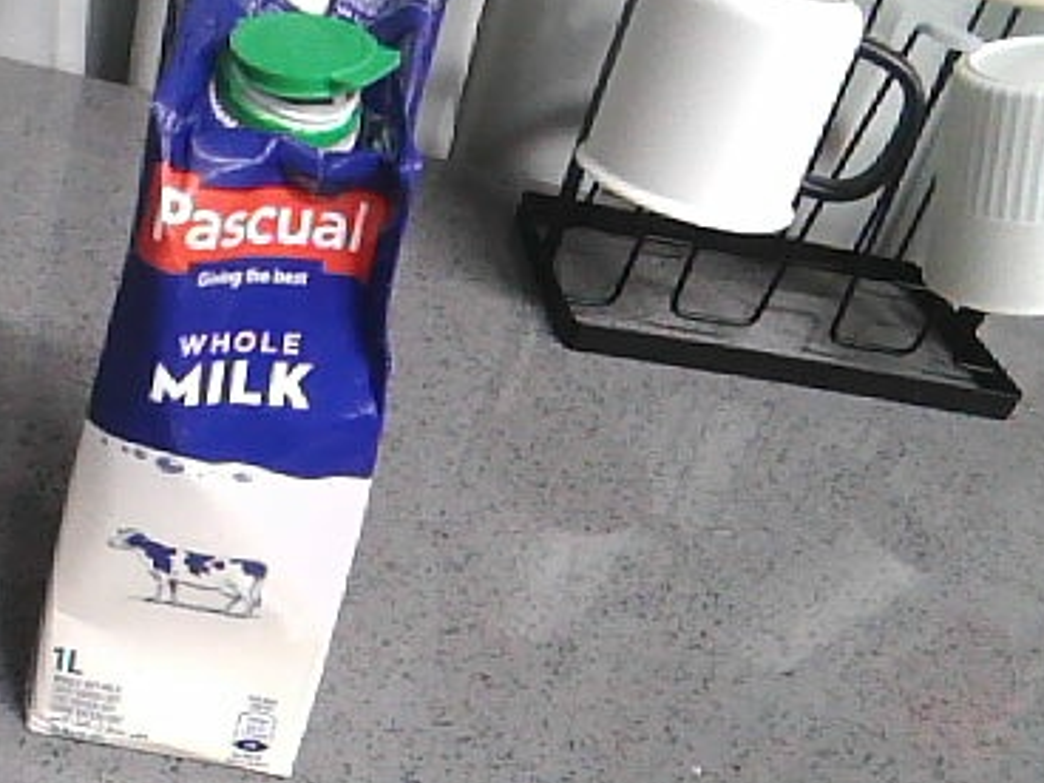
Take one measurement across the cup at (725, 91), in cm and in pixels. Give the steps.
Physical size ≈ 12.7 cm
Edge pixels: (619, 49), (904, 162)
Size in pixels = √((904 - 619)² + (162 - 49)²) = 307 px
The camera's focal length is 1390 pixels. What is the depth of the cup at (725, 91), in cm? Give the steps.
Depth = focal length · physical size / size in pixels = 1390 · 12.7 / 307 = 57.5 cm
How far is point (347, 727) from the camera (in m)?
0.409
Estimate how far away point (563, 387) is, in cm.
59.7
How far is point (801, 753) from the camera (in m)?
0.447
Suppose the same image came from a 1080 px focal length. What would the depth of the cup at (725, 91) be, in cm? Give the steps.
Depth = focal length · physical size / size in pixels = 1080 · 12.7 / 307 = 44.7 cm
